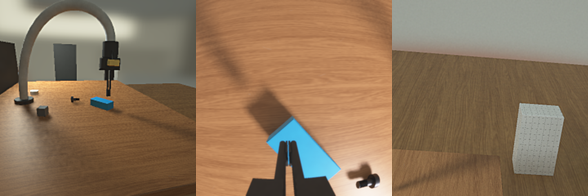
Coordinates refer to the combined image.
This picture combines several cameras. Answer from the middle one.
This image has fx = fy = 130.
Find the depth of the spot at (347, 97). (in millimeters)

204 mm

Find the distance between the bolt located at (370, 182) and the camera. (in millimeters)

180 mm

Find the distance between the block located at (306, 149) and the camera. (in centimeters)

16.2 cm

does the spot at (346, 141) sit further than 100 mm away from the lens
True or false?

true

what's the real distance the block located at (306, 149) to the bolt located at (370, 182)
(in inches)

6.1 in

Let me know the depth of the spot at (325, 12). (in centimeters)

21.0 cm

